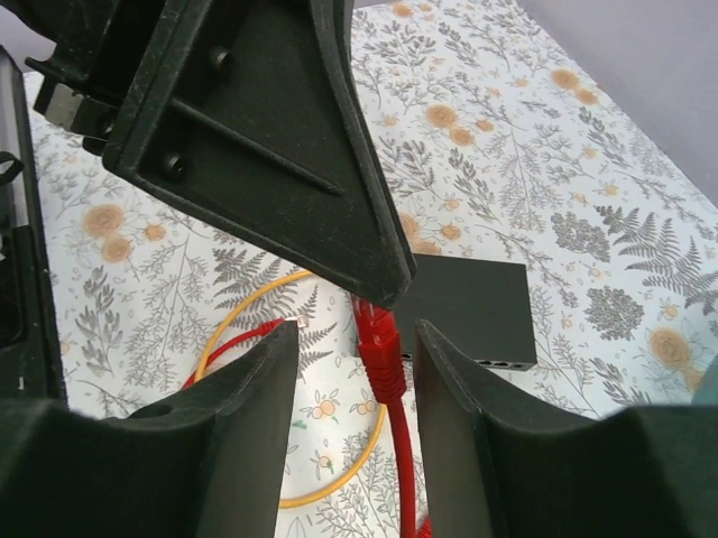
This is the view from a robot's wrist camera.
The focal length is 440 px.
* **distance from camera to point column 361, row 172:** 12.0 centimeters
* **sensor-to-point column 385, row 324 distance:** 13.7 centimeters
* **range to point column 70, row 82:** 10.1 centimeters
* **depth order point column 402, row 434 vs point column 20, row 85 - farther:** point column 20, row 85
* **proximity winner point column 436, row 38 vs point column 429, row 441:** point column 429, row 441
